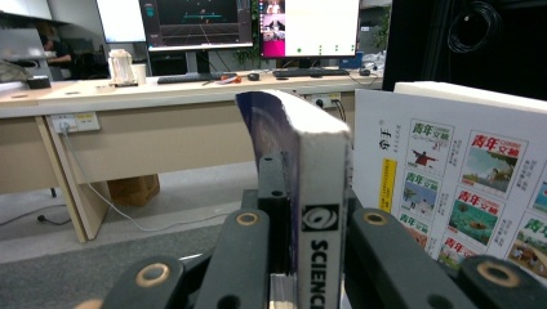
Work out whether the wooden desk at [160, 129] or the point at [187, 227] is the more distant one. The point at [187, 227] is farther.
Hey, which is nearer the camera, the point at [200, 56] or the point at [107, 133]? the point at [107, 133]
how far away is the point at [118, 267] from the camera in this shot It's about 1.26 metres away.
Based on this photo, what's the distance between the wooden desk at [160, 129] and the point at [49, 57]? It's about 4.25 metres.
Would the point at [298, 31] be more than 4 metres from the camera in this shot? No
